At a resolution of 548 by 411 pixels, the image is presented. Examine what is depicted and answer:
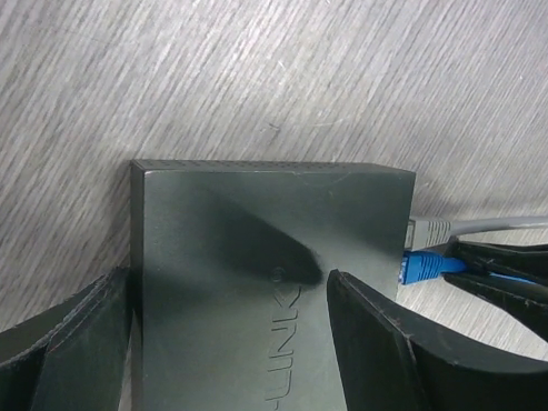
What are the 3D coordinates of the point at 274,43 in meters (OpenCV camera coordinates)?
(0.000, -0.056, 0.154)

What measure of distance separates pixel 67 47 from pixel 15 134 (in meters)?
0.030

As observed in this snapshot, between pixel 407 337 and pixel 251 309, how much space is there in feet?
0.212

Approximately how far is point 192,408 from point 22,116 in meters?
0.106

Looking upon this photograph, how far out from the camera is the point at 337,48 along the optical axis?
166 mm

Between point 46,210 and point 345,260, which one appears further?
point 345,260

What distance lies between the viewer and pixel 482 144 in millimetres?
212

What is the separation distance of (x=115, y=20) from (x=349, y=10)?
0.084 metres

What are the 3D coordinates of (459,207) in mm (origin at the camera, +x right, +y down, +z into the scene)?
(88, 1, 215)

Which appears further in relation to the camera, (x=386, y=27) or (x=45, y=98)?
(x=386, y=27)

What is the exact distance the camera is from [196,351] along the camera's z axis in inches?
5.33

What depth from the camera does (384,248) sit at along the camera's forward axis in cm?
16.2

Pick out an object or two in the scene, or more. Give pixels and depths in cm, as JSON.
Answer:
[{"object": "switch", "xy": [221, 323], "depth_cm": 13.7}]

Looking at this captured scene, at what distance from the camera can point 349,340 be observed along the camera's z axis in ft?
0.402

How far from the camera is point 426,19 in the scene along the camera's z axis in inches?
7.14

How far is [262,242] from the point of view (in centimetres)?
13.7

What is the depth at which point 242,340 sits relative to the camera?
0.143 m

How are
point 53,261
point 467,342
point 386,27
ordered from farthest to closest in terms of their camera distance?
point 386,27, point 53,261, point 467,342
